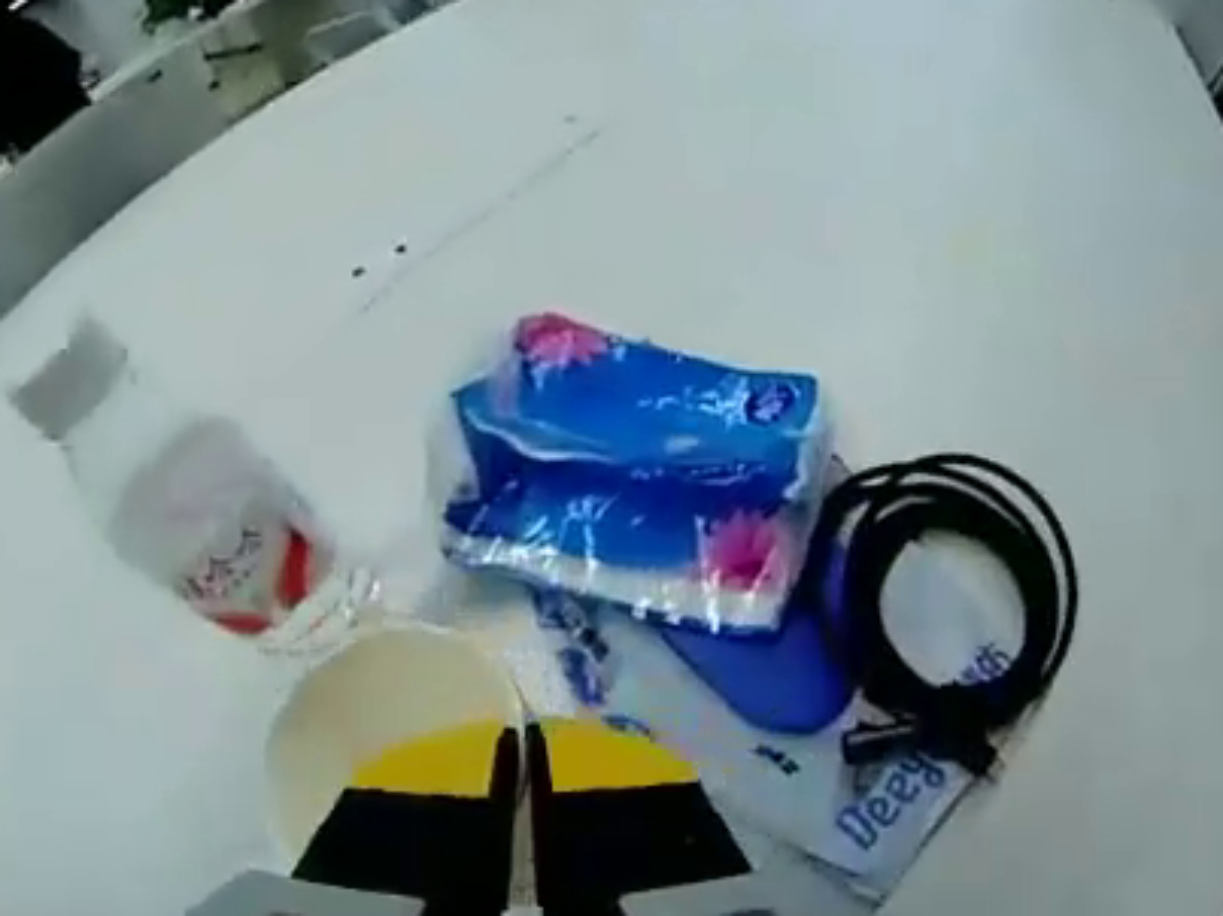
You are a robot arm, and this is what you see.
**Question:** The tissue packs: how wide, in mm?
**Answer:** 128 millimetres.

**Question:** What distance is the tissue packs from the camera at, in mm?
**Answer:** 221 millimetres.

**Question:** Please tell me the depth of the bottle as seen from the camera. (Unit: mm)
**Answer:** 156 millimetres.

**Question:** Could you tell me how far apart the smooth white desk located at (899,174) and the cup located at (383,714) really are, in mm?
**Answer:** 440 millimetres.

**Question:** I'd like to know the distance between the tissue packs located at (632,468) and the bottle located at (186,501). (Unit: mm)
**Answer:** 144 millimetres.

